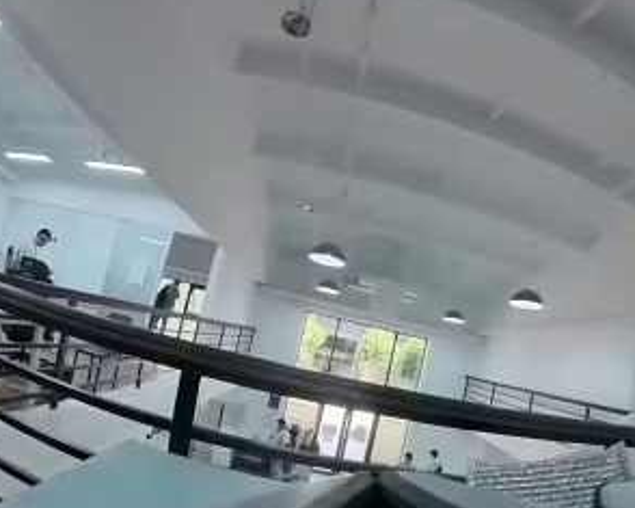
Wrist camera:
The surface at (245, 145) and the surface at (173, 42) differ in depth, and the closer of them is the surface at (173, 42).
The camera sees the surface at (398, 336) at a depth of 6.73 m.
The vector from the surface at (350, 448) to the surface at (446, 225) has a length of 4.95 m.
